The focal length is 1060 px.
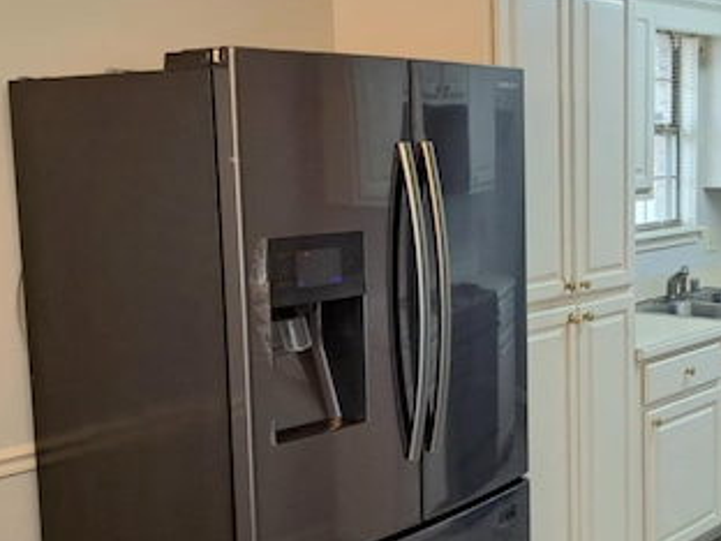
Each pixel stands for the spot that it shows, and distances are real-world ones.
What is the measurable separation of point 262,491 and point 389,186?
0.68 m

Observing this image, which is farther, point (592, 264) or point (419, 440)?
point (592, 264)

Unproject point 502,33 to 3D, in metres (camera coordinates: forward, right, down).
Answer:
(2.80, 0.38, -0.63)

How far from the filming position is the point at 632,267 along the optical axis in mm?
3269

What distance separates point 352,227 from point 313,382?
33 centimetres

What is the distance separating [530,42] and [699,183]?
6.96ft

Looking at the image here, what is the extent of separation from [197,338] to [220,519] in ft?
1.18

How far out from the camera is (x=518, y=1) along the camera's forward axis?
9.32ft

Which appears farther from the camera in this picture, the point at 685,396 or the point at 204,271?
the point at 685,396

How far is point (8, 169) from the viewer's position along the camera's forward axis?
8.48 ft

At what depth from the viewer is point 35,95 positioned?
2.48 metres

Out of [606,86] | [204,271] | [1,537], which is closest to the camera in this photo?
[204,271]

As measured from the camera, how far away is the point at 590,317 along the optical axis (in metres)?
3.11

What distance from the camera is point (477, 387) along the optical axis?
253 centimetres

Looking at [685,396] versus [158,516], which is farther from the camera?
[685,396]

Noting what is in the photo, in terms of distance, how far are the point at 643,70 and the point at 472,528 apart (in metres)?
2.21

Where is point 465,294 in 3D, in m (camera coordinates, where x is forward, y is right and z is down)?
(2.49, 0.25, 0.06)

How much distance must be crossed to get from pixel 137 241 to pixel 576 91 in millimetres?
1383

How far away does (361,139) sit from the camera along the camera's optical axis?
7.25ft

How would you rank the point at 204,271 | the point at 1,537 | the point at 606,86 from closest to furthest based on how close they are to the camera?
the point at 204,271
the point at 1,537
the point at 606,86

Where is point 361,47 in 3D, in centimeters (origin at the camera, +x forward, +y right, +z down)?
(311, 1, -65)

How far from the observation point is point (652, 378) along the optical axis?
3.42m

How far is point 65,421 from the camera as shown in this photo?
2544 millimetres
